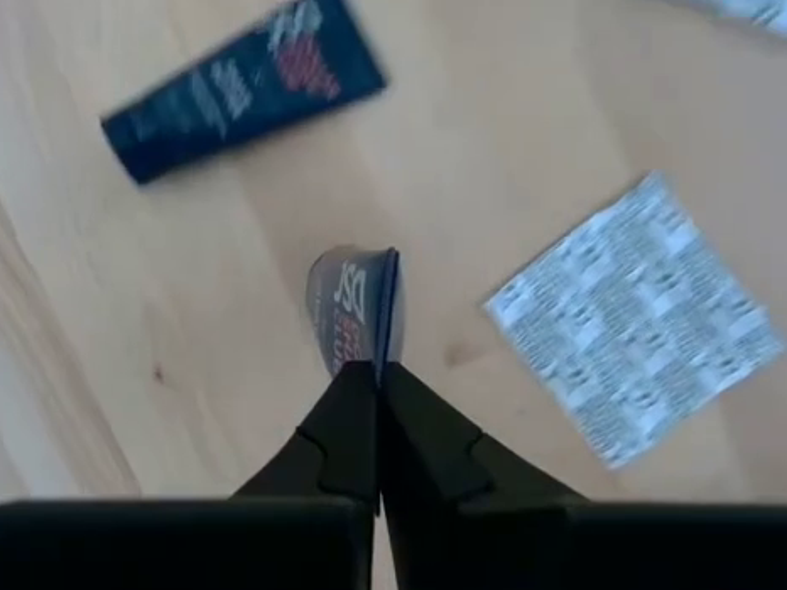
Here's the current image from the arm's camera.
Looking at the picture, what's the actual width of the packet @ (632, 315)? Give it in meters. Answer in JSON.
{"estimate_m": 0.082}
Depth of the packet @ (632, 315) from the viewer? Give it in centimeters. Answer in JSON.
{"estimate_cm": 21.7}
